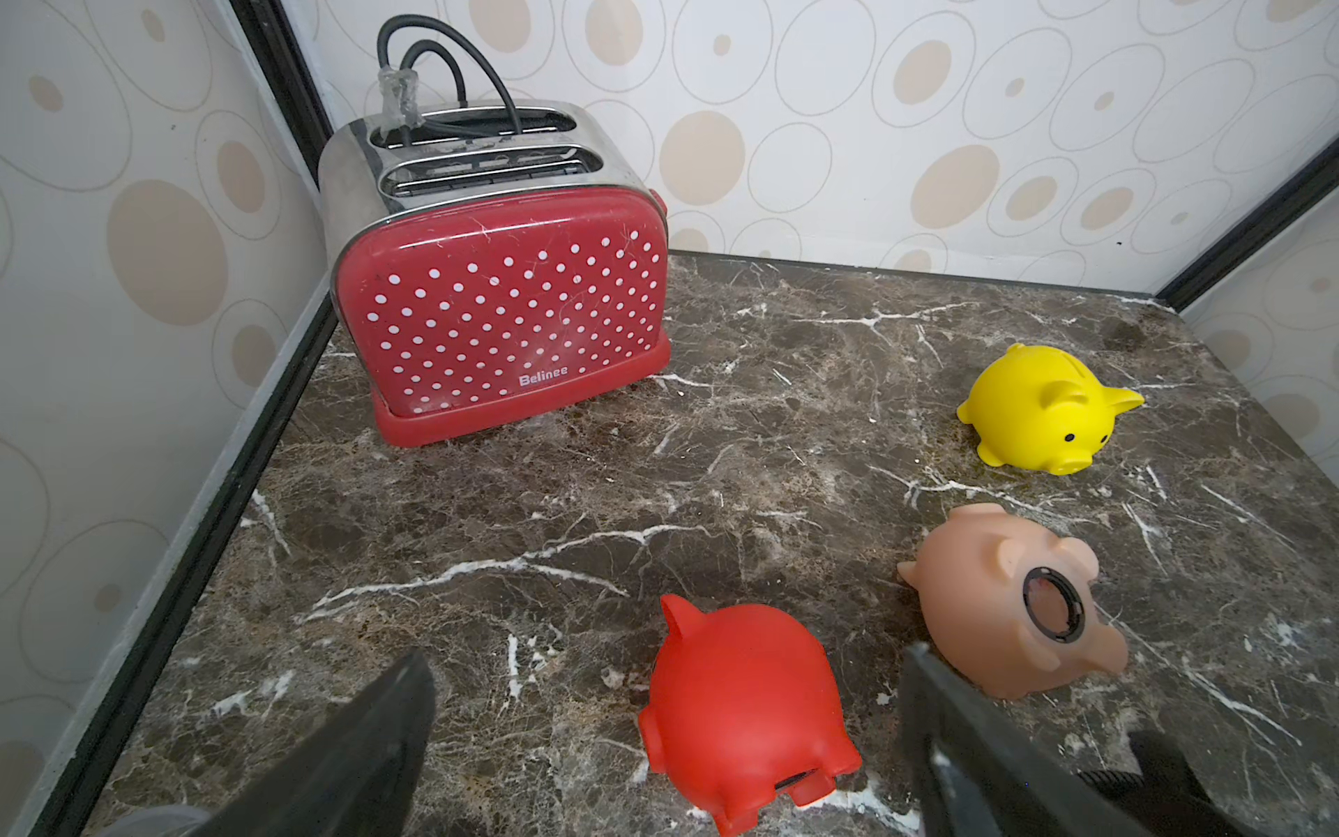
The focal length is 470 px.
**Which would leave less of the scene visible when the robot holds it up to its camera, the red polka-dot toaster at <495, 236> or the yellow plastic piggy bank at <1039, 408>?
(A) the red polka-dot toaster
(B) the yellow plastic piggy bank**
A

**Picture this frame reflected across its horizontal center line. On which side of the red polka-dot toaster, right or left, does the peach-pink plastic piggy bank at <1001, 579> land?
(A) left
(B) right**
B

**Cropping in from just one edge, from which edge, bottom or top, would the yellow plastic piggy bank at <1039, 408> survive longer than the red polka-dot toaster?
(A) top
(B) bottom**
A

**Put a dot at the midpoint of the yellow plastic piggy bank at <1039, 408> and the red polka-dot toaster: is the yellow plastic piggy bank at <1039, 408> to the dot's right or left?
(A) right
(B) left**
A

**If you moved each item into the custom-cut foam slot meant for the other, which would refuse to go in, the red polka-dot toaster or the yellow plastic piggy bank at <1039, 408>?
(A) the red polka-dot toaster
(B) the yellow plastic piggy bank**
A

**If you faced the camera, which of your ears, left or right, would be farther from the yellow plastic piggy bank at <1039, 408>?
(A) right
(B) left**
A

